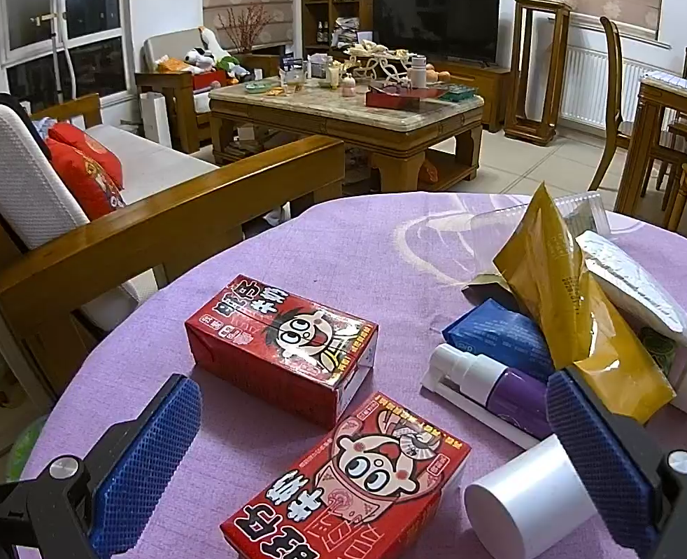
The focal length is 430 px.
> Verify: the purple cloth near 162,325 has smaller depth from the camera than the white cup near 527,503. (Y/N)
N
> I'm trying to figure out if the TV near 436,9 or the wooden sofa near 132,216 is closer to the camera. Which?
the wooden sofa
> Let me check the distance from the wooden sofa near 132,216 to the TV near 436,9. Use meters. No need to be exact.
3.41m
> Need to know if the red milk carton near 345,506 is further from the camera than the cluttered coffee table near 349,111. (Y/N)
N
